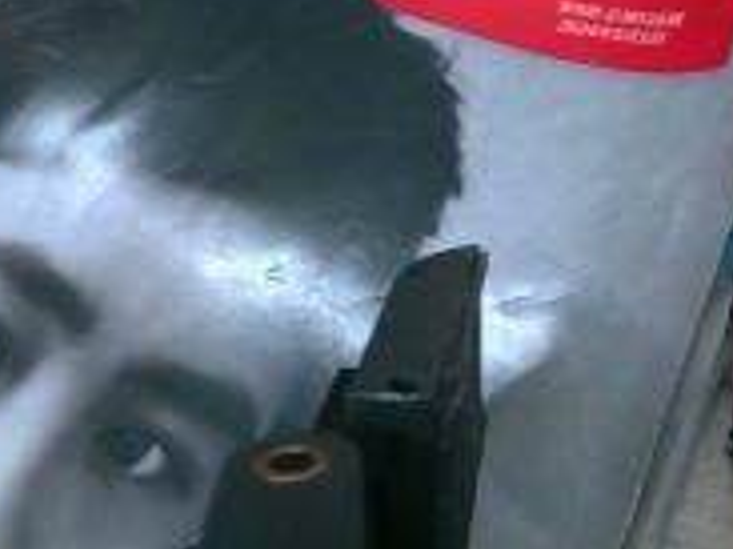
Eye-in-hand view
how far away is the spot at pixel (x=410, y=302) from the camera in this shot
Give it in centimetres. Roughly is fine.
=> The camera is 8 cm from the spot at pixel (x=410, y=302).
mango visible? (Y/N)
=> N
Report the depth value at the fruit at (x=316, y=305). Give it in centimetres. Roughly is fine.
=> I can't spot any fruit.
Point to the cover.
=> (x=294, y=86)
